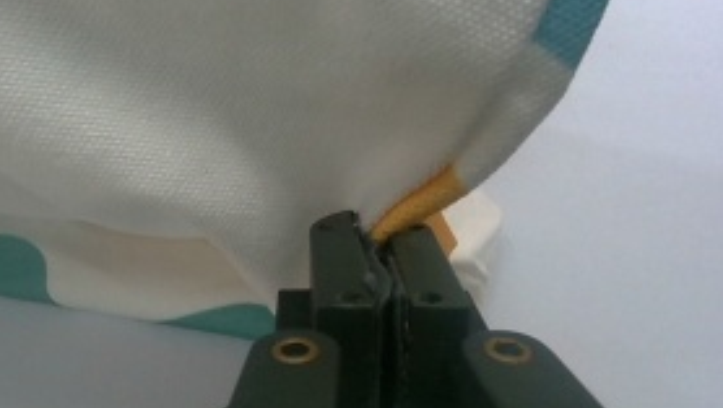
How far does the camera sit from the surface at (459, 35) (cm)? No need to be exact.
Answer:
8 cm
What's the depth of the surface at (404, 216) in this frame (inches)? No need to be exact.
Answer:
4 in
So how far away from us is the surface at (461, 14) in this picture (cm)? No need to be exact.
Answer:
8 cm
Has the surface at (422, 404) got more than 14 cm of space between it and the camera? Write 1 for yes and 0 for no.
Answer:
0
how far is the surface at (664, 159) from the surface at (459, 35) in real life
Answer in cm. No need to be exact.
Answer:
20 cm
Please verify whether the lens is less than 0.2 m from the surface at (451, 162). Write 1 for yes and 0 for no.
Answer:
1
